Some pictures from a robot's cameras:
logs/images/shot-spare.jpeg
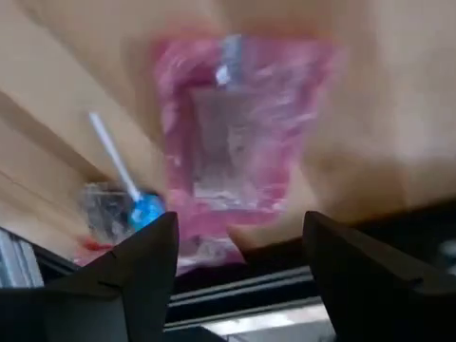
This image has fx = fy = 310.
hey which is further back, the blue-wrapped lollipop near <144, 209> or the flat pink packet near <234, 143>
the blue-wrapped lollipop
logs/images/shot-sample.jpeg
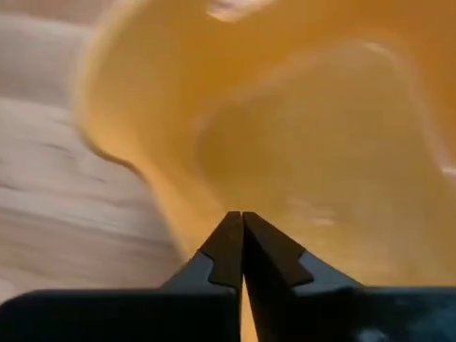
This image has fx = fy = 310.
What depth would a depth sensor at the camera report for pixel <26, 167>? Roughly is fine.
160 mm
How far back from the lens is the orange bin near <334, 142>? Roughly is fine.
157 mm
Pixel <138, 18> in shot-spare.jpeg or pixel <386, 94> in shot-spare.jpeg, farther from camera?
pixel <386, 94> in shot-spare.jpeg
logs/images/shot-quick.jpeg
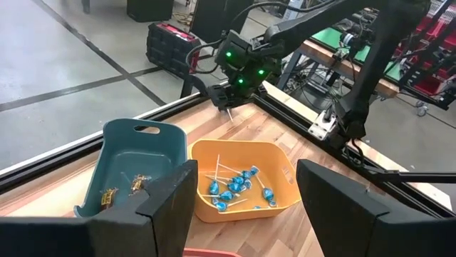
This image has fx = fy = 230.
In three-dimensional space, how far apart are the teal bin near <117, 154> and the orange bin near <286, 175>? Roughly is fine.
337 mm
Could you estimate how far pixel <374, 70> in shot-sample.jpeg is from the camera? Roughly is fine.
158 mm
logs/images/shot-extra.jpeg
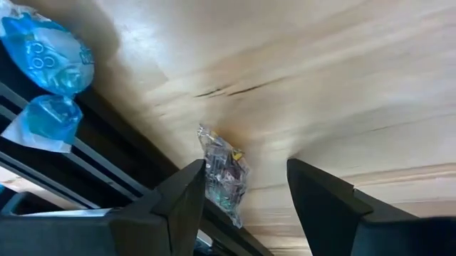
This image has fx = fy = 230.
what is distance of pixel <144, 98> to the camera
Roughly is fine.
93 mm
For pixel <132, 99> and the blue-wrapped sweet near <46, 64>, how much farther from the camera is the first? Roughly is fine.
25 mm
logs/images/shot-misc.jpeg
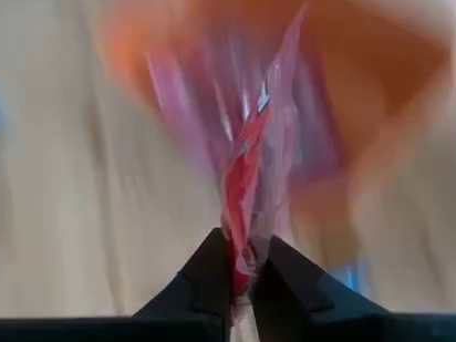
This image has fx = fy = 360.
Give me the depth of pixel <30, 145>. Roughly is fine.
323 mm
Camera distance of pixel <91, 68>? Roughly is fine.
343 mm
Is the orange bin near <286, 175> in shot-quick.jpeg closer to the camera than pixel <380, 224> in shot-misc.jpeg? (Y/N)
N
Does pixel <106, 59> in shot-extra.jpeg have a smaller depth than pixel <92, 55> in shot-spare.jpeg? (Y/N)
Y
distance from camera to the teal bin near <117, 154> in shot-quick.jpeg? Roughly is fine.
445 mm
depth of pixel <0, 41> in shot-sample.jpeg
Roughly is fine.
162 mm
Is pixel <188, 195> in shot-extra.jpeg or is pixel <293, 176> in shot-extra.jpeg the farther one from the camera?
pixel <293, 176> in shot-extra.jpeg
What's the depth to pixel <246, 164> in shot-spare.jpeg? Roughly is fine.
154 mm
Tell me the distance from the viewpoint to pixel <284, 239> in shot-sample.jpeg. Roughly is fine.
83 mm
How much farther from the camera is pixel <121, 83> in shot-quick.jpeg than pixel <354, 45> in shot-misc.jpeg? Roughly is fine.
1800 mm
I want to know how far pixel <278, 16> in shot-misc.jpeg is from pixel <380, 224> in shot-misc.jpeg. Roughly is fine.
166 mm
